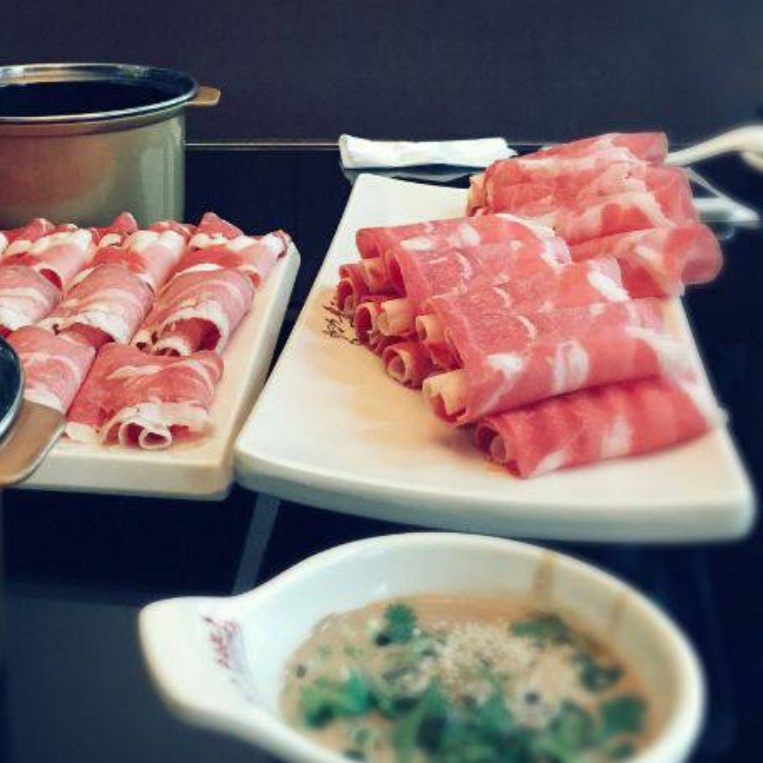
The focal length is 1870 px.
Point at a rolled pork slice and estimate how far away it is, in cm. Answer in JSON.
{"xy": [550, 356], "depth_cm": 77.2}
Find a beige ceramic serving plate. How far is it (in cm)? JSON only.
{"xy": [441, 464], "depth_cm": 77.4}
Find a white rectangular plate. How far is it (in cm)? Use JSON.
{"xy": [186, 458], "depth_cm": 77.6}
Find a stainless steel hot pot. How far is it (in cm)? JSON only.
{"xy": [54, 141], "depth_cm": 97.1}
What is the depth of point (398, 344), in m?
0.864
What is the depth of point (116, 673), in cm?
68.0
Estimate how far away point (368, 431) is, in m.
0.805
